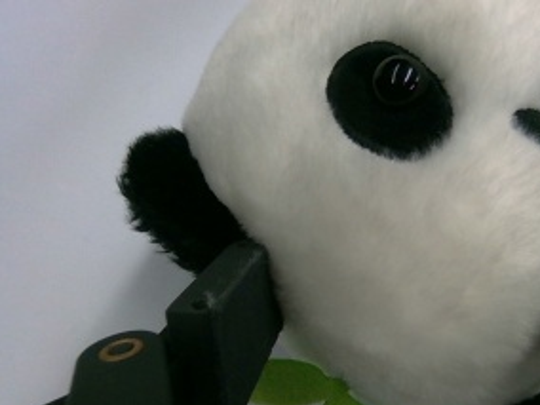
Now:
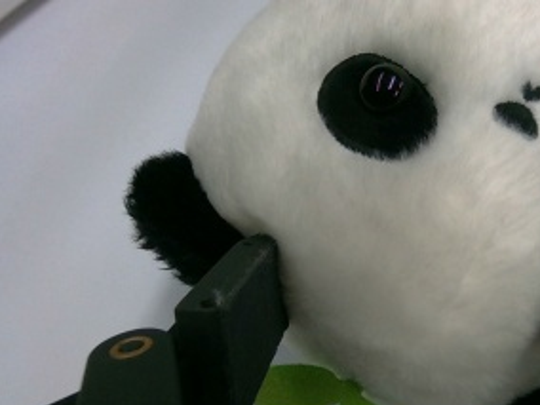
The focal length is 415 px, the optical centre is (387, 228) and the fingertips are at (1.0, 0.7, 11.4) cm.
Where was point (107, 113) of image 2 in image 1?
[102, 75]
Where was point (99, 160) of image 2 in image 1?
[92, 126]
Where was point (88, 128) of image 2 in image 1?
[81, 90]
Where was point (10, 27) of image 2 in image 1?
out of view
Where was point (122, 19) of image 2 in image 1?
out of view
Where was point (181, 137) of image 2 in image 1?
[178, 112]
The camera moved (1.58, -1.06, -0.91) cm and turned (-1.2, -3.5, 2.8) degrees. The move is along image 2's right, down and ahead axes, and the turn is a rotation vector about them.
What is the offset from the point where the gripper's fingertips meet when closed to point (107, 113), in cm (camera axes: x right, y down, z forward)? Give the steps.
In image 1: (102, 75)
Lens distortion: small
Without the rotation = (102, 75) rotated by (1.2, 3.5, -2.8) degrees = (129, 84)
Shift in y = 84 - 113 = -29 px
Pixels from centre = 84 - 228 = -144 px
Depth = (focal length * move down - pixels from centre * move ahead) / shift = (415 * (-1.06) - (-144) * (-0.91)) / (-29) = (-439.9 - 131.04) / (-29) = -570.94 / (-29) = 19.7 cm
Right of the camera ≈ -13.5 cm
Down from the camera ≈ -5.6 cm
Offset = (right, down, depth) - fingertips = (-13.5, -5.6, 19.7) - (1.0, 0.7, 11.4) = (-14.5, -6.3, 8.3) cm
Between the fingers? no
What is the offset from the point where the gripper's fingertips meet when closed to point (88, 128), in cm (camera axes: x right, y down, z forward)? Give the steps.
In image 1: (81, 90)
Lens distortion: small
Without the rotation = (81, 90) rotated by (1.2, 3.5, -2.8) degrees = (110, 100)
Shift in y = 100 - 128 = -28 px
Pixels from centre = 100 - 228 = -128 px
Depth = (focal length * move down - pixels from centre * move ahead) / shift = (415 * (-1.06) - (-128) * (-0.91)) / (-28) = (-439.9 - 116.48) / (-28) = -556.38 / (-28) = 19.9 cm
Right of the camera ≈ -14.6 cm
Down from the camera ≈ -4.9 cm
Offset = (right, down, depth) - fingertips = (-14.6, -4.9, 19.9) - (1.0, 0.7, 11.4) = (-15.6, -5.6, 8.5) cm
Between the fingers? no
